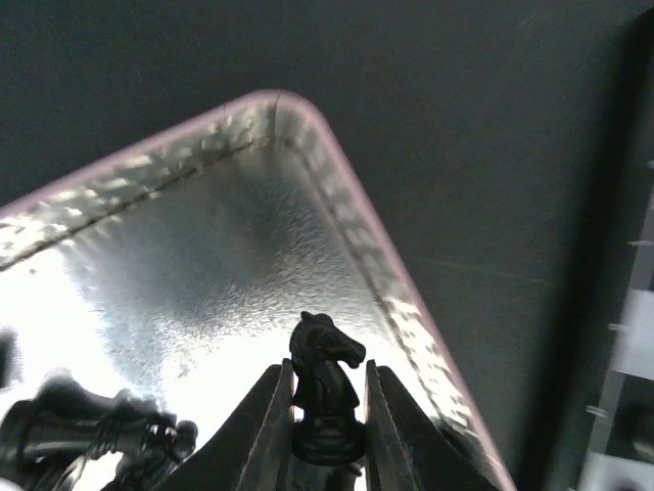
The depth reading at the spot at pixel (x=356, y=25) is 15 cm.
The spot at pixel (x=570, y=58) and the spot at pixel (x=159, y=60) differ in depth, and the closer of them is the spot at pixel (x=159, y=60).
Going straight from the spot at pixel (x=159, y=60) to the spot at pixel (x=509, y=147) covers 13 cm.
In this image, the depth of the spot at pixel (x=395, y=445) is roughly 6 cm.
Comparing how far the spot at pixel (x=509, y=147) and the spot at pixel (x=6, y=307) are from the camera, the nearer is the spot at pixel (x=6, y=307).
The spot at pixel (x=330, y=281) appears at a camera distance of 14 cm.
